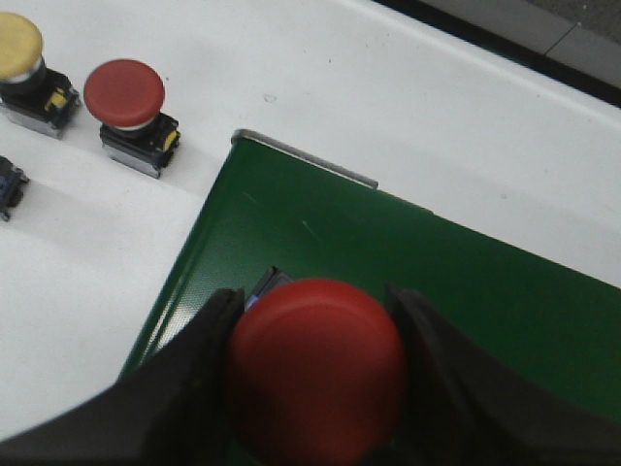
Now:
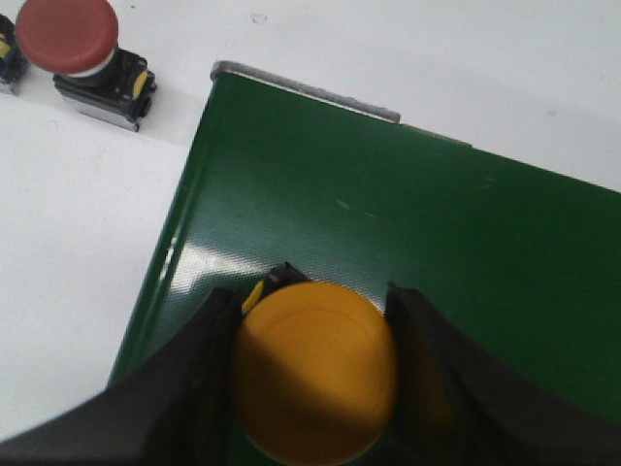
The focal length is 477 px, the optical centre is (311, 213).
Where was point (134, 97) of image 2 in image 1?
[164, 150]
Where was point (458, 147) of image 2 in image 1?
[422, 212]
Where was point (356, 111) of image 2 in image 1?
[344, 176]
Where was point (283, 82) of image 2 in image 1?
[289, 149]
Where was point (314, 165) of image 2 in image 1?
[308, 216]
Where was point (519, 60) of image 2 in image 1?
[479, 152]
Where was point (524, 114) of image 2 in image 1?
[481, 195]
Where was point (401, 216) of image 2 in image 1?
[374, 263]
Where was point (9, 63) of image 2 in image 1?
[60, 113]
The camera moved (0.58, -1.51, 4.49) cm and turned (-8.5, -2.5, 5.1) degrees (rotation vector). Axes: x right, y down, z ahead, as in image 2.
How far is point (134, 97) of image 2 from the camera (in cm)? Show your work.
In image 1: (164, 150)
Lens distortion: small
Corrected for the turn = (164, 150) rotated by (8.5, 2.5, -5.1) degrees = (174, 90)
Shift in x = 174 - 134 = 40 px
Pixels from centre = 174 - 311 = -137 px
Depth = (focal length × move right - pixels from centre × move ahead) / shift = (477 × 0.58 - (-137) × 4.49) / 40 = (276.66 - (-615.13)) / 40 = 891.79 / 40 = 22.3 cm
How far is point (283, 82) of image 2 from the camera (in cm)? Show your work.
In image 1: (289, 149)
Lens distortion: small
Corrected for the turn = (289, 149) rotated by (8.5, 2.5, -5.1) degrees = (300, 77)
Shift in x = 300 - 283 = 17 px
Pixels from centre = 300 - 311 = -11 px
Depth = (focal length × move right - pixels from centre × move ahead) / shift = (477 × 0.58 - (-11) × 4.49) / 17 = (276.66 - (-49.39)) / 17 = 326.05 / 17 = 19.2 cm
